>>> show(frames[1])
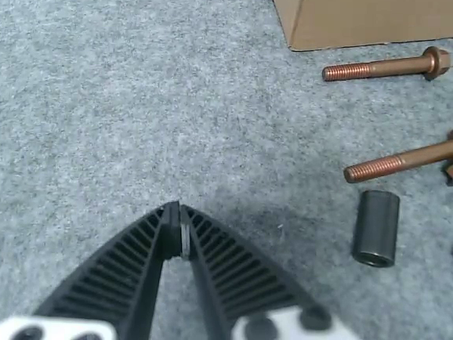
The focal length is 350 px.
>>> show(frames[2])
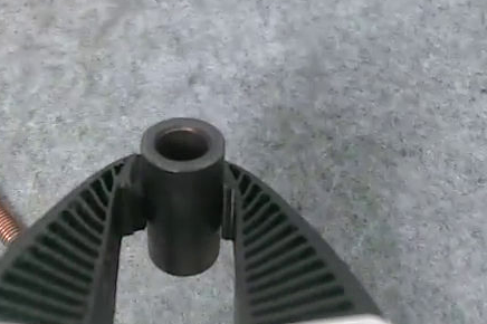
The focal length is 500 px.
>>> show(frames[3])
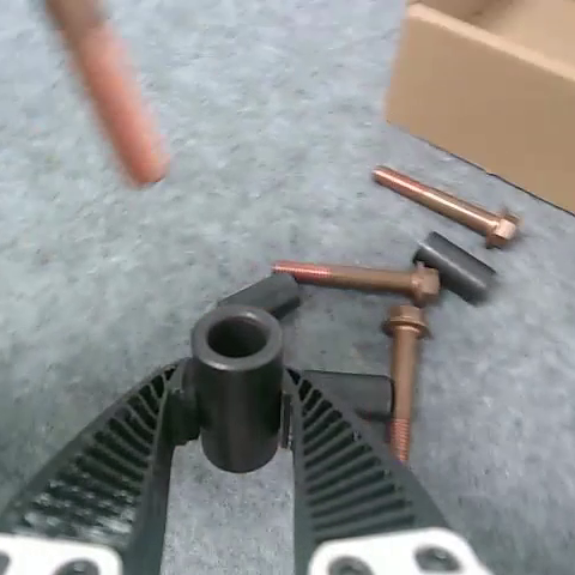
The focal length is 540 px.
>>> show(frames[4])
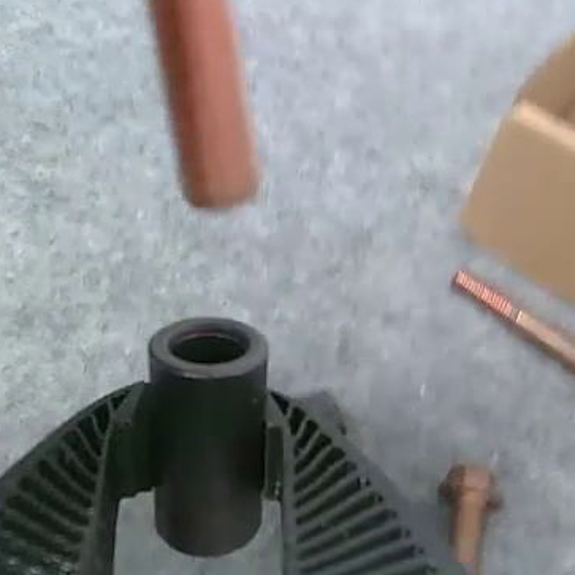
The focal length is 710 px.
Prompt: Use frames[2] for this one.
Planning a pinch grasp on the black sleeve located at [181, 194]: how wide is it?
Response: 2.1 cm.

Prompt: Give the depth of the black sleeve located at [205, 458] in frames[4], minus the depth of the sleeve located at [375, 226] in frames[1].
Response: -5.0 cm.

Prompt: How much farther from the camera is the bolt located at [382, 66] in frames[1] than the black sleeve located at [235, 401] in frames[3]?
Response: 10.9 cm.

